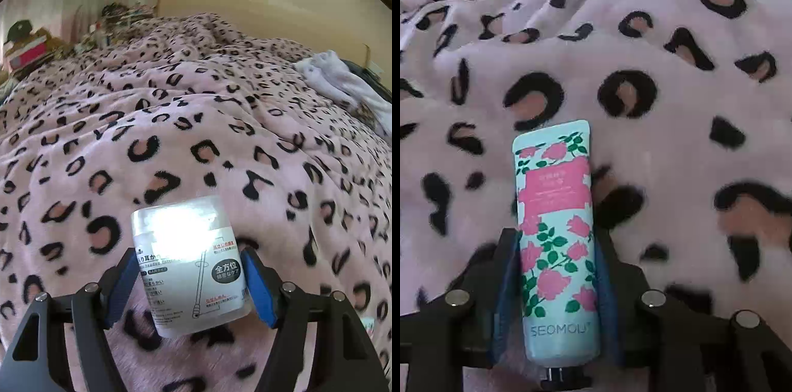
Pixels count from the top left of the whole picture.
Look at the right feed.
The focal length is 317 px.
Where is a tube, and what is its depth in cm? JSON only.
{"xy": [558, 246], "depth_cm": 10.3}
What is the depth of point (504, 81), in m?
0.183
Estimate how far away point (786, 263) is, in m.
0.083
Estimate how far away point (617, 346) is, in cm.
6.3
